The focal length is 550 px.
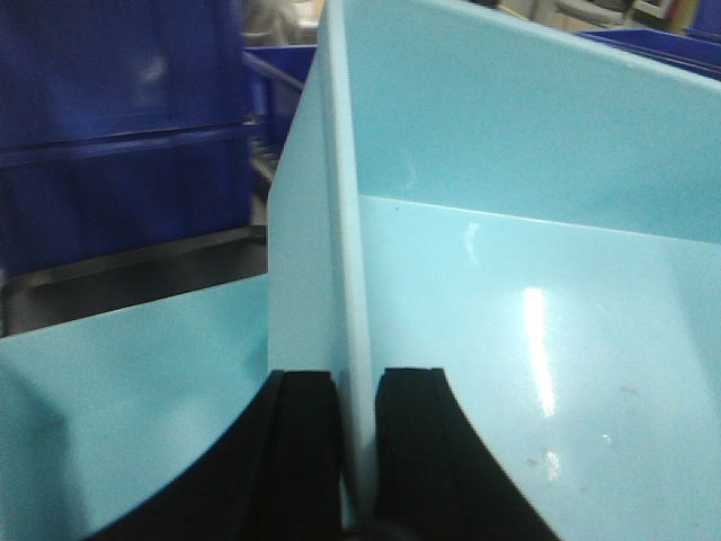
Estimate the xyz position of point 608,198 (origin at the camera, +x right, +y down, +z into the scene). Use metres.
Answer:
(0.123, -0.022, 0.263)

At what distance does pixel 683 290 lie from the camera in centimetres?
28.8

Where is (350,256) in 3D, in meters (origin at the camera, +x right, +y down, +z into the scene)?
(0.001, 0.002, 0.119)

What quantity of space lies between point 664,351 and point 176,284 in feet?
1.910

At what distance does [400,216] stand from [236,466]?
18.0 centimetres

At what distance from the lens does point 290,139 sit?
21.7 cm

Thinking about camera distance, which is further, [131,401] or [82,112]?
[82,112]

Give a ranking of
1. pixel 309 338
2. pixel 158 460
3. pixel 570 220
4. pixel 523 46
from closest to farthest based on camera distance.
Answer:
pixel 309 338
pixel 523 46
pixel 570 220
pixel 158 460

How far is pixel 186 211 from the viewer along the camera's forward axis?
29.95 inches

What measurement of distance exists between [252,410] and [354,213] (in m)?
0.052

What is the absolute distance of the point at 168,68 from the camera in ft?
2.128

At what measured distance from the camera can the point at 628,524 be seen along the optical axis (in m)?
0.215

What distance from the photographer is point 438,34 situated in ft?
0.606

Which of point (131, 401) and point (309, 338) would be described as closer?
point (309, 338)

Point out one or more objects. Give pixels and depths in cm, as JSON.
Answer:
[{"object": "pale blue plastic bin", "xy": [530, 339], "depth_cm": 24.1}]

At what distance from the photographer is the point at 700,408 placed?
0.259 metres

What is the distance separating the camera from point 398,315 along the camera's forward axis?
8.90 inches

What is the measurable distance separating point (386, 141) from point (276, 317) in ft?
0.266
